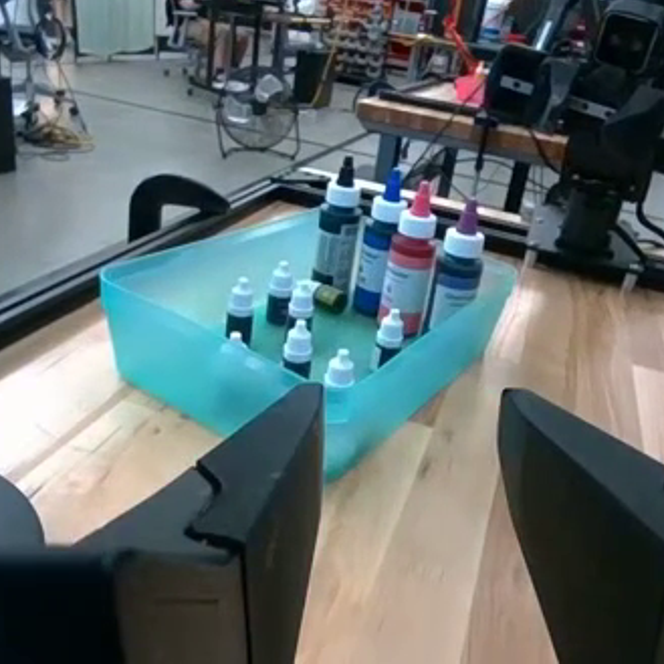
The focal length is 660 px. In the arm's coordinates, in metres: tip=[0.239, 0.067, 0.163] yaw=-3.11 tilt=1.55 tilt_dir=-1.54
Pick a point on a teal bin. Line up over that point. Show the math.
Teal bin: pixel (218, 380)
Going straight down, the gripper lands: below the picture
Error right in the picture ~ -0.075 m
Error up in the picture ~ 0.225 m
Picture right, in the arm's axes = (cos(yaw), sin(yaw)) = (cos(-3.11), sin(-3.11)) = (-1.000, -0.032)
Picture up, in the arm's axes = (-sin(yaw), cos(yaw)) = (0.032, -1.000)
Move = error right * picture right + error up * picture up = -0.075 * (-1.000, -0.032) + 0.225 * (0.032, -1.000) = (0.082, -0.223) m
New position = tip + move = (0.239, 0.067) + (0.082, -0.223) = (0.321, -0.156) m
Distance to move = sqrt(0.082**2 + (-0.223)**2) = 0.238 m
Lined up before the move (within 0.02 m)? 0.238 >= 0.02, so no
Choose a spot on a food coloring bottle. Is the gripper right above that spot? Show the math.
Food coloring bottle: pixel (410, 263)
Going straight down, the gripper lands: below the picture
Error right in the picture ~ 0.037 m
Error up in the picture ~ 0.394 m
Picture right, in the arm's axes = (cos(yaw), sin(yaw)) = (cos(-3.11), sin(-3.11)) = (-1.000, -0.032)
Picture up, in the arm's axes = (-sin(yaw), cos(yaw)) = (0.032, -1.000)
Move = error right * picture right + error up * picture up = 0.037 * (-1.000, -0.032) + 0.394 * (0.032, -1.000) = (-0.024, -0.395) m
New position = tip + move = (0.239, 0.067) + (-0.024, -0.395) = (0.215, -0.328) m
Distance to move = sqrt((-0.024)**2 + (-0.395)**2) = 0.396 m
Lined up (within 0.02 m)? 0.396 >= 0.02, so no
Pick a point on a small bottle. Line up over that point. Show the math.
Small bottle: pixel (388, 206)
Going straight down, the gripper lands: below the picture
Error right in the picture ~ 0.017 m
Error up in the picture ~ 0.428 m
Picture right, in the arm's axes = (cos(yaw), sin(yaw)) = (cos(-3.11), sin(-3.11)) = (-1.000, -0.032)
Picture up, in the arm's axes = (-sin(yaw), cos(yaw)) = (0.032, -1.000)
Move = error right * picture right + error up * picture up = 0.017 * (-1.000, -0.032) + 0.428 * (0.032, -1.000) = (-0.003, -0.429) m
New position = tip + move = (0.239, 0.067) + (-0.003, -0.429) = (0.236, -0.362) m
Distance to move = sqrt((-0.003)**2 + (-0.429)**2) = 0.429 m
Lined up before the move (within 0.02 m)? 0.429 >= 0.02, so no
